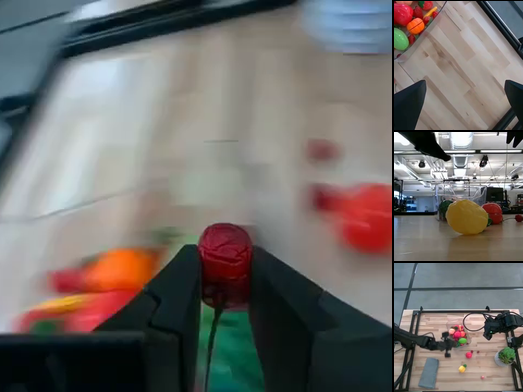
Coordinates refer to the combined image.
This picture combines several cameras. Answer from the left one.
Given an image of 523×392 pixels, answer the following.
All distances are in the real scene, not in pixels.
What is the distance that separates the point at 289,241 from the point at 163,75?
0.314 metres

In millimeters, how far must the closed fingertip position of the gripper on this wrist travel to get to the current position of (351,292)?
197

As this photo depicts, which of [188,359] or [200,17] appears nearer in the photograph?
[188,359]

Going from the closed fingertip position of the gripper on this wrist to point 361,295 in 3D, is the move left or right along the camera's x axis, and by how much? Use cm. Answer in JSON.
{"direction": "right", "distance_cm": 11.4}

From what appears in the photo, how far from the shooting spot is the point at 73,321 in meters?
0.290

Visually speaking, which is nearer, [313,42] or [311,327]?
[311,327]

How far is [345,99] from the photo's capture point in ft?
1.217

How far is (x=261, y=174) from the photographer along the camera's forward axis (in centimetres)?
35.1

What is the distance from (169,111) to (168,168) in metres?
0.094

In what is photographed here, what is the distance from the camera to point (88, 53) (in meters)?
0.606

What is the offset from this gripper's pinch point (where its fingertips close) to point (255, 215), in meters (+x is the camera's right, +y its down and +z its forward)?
(0.047, -0.003, 0.218)

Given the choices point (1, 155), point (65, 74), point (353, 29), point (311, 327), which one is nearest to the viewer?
point (311, 327)

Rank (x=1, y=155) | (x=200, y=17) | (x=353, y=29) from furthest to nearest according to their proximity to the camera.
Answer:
(x=200, y=17)
(x=1, y=155)
(x=353, y=29)

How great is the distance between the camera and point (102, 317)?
24.6cm

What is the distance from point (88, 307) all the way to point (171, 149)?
21.1 cm

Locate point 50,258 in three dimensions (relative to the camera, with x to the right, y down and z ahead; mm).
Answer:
(-157, 68, 375)

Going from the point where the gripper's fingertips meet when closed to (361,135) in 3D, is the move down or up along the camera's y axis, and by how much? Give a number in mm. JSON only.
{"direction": "up", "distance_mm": 78}

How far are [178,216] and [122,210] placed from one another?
0.069 meters

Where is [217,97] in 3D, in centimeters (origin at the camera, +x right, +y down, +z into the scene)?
(2.6, -12.1, 43.7)

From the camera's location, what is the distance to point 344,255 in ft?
0.923

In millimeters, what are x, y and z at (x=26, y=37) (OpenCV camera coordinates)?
(-1438, -1343, 2950)

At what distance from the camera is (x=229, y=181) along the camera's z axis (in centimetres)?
35.9

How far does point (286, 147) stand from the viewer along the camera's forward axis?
36.0cm

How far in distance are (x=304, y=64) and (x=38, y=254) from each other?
376 millimetres

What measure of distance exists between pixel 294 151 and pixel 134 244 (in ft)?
0.605

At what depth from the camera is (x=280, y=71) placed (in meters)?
0.427

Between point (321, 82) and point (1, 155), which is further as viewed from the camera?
point (1, 155)
